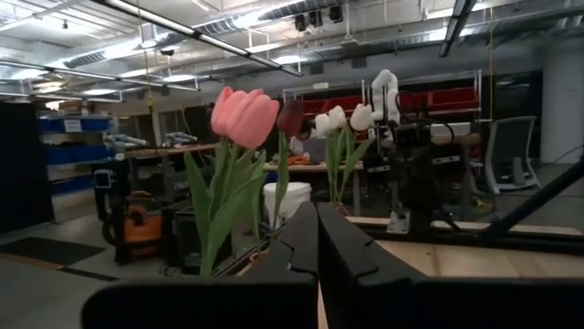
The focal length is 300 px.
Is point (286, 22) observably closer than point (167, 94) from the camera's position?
Yes

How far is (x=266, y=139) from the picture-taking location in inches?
10.06

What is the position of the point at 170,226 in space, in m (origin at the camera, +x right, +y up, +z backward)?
(-1.084, -0.516, -2.580)

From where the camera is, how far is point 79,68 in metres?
5.076

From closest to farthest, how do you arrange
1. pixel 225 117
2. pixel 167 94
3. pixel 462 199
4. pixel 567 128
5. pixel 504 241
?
pixel 225 117 < pixel 504 241 < pixel 462 199 < pixel 567 128 < pixel 167 94

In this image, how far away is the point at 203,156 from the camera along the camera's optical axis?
401.1 cm

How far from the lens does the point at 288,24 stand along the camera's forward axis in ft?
15.874

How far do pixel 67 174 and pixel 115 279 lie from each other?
296.8cm

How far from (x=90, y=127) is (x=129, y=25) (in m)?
1.751

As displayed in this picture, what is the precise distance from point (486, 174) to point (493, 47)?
2761mm

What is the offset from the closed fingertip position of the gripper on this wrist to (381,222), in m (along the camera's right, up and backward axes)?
(0.241, -0.139, -0.733)

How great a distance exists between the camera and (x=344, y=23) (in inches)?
178.47

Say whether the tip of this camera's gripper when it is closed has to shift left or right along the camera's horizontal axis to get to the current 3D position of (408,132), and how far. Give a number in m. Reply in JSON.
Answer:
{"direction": "right", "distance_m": 0.223}

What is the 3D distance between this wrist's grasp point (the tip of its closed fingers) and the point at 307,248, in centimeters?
4.0

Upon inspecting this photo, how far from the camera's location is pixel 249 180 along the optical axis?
10.01 inches

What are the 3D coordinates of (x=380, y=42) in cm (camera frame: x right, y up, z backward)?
(143.3, 204.8, -483.7)

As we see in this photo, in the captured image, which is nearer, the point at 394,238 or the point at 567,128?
the point at 394,238

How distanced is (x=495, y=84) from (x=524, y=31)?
0.868 meters

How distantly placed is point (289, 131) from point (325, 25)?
482.2cm

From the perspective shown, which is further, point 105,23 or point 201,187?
point 105,23

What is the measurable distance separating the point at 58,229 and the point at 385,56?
5527 mm

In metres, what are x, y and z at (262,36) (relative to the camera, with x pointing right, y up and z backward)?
(-0.545, 2.263, -5.090)

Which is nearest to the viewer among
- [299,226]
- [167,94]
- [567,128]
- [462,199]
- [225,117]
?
[299,226]

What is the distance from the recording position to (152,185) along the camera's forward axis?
11.558 feet

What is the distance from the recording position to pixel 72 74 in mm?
5024

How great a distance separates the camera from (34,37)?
4.513m

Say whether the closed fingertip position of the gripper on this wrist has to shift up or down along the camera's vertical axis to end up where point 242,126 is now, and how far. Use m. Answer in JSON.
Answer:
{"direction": "up", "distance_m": 0.051}
